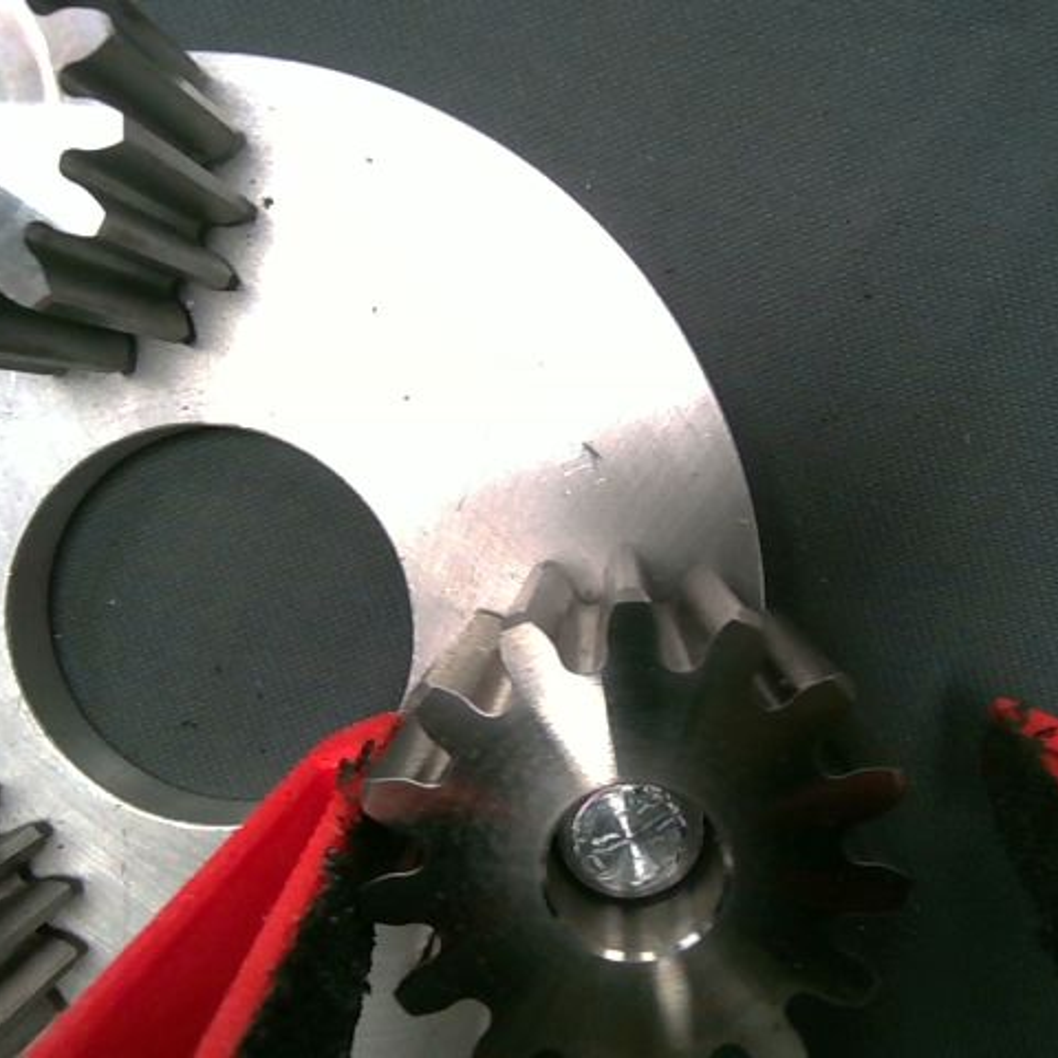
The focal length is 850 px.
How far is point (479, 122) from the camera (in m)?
0.10
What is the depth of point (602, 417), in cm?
9.9
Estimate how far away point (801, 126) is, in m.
0.10
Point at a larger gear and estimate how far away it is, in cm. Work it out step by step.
Position in the image: (620, 728)
Endpoints: (366, 806), (887, 806)
Size in the image = 887 − 366 = 521 px
True size ≈ 4.6 cm
Depth = focal length × true size / size in the image = 850 × 4.6 / 521 = 7.5 cm
